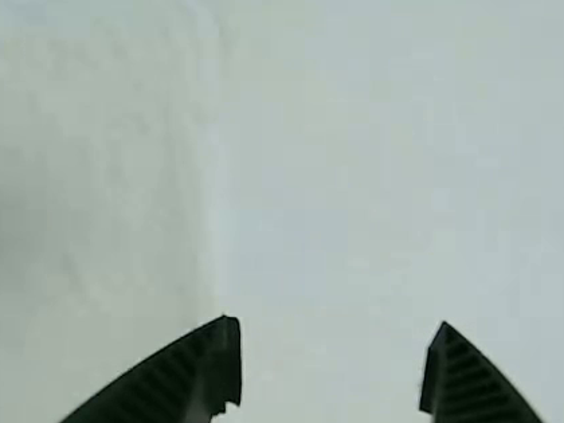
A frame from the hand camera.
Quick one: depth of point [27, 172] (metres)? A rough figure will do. 0.23 metres.
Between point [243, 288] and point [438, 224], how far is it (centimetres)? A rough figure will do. 9 centimetres.
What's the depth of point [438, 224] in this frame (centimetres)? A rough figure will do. 27 centimetres.
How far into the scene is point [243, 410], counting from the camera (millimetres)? 237 millimetres.
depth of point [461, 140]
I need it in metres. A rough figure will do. 0.27 metres.
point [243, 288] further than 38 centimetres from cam Nope.
